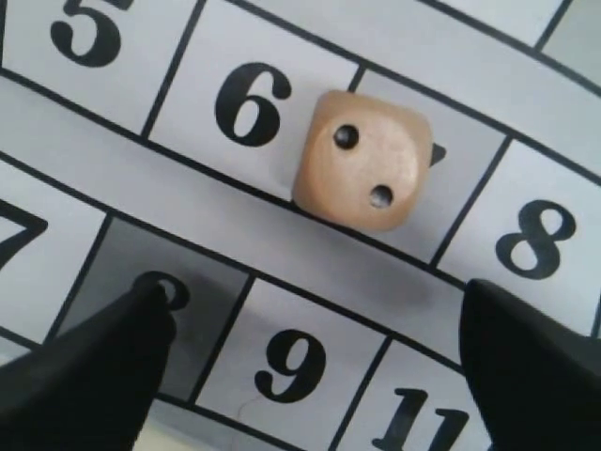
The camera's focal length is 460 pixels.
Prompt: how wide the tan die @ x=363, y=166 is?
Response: 28 mm

